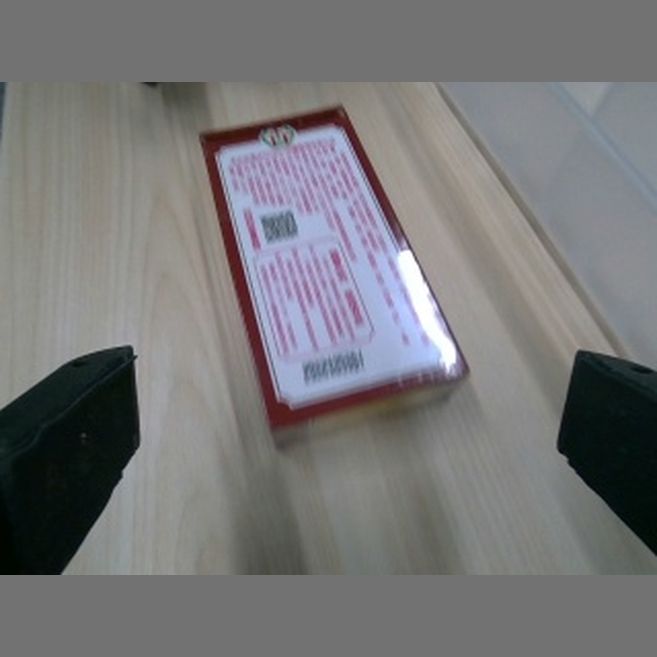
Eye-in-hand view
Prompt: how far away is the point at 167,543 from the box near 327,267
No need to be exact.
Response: 9cm

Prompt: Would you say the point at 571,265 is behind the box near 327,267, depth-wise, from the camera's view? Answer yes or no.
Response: yes

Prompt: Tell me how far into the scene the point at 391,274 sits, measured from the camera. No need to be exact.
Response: 14cm

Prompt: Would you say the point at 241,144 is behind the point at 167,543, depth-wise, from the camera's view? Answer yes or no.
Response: yes

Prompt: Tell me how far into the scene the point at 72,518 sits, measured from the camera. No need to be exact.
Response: 6cm

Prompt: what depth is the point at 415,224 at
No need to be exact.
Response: 18cm

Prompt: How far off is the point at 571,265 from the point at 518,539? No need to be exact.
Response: 10cm

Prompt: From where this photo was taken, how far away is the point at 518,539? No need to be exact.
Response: 13cm

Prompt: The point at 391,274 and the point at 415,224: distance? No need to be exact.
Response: 5cm

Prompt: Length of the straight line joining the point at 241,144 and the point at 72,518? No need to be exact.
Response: 14cm

